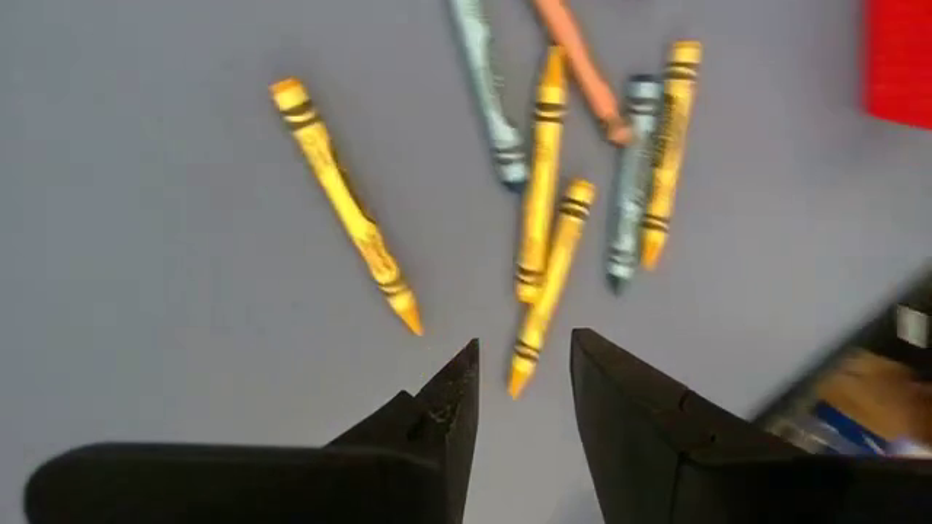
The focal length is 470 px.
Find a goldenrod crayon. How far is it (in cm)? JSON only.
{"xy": [551, 92], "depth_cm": 16.1}
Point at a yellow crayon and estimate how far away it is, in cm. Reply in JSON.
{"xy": [289, 95], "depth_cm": 12.8}
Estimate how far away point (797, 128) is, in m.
0.225
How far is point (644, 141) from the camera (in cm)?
18.5
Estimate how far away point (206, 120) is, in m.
0.130
